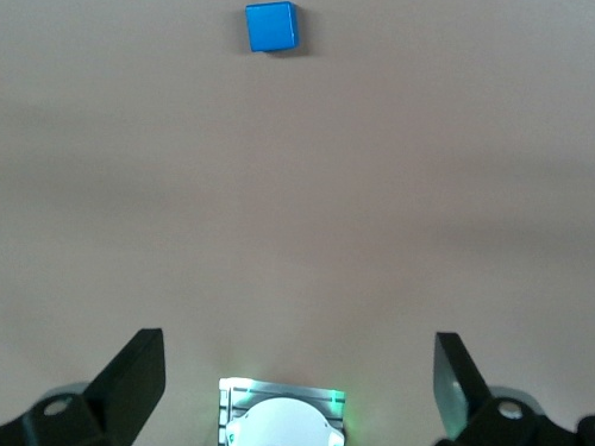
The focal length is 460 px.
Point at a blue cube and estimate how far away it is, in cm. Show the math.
Location: (273, 22)
Edge pixels: (247, 29), (297, 23)
Size in pixels = √((297 − 247)² + (29 − 23)²) = 50 px
Actual size ≈ 5.5 cm
Distance from the camera = focal length × actual size ÷ size in pixels = 460 × 5.5 ÷ 50 = 50.6 cm
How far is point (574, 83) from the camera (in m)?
0.557
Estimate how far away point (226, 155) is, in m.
0.600
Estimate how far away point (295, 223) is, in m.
0.626
